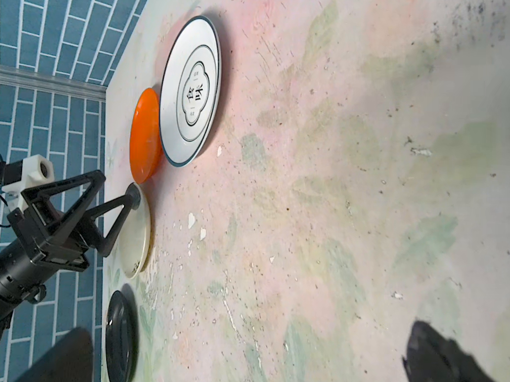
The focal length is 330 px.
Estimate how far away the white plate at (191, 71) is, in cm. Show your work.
Actual size ≈ 18.1 cm
Opposite edges: (182, 165), (196, 17)
Apparent size = √((196 − 182)² + (165 − 17)²) = 149 px
Distance from the camera = focal length × actual size ÷ apparent size = 330 × 18.1 ÷ 149 = 40.1 cm
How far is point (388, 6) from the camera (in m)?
0.215
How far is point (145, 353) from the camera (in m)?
0.506
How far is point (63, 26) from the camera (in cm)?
75.2
